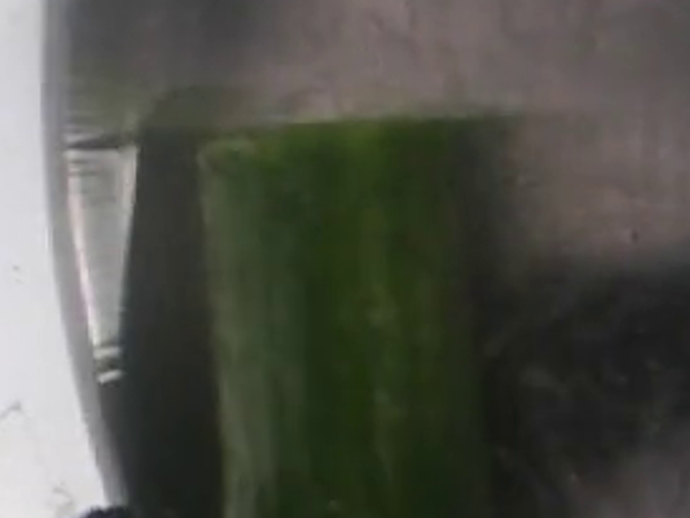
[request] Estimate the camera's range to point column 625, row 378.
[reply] 13 centimetres
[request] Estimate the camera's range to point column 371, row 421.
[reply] 12 centimetres
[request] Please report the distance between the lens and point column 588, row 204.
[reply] 13 centimetres
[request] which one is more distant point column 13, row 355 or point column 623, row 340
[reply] Point column 13, row 355
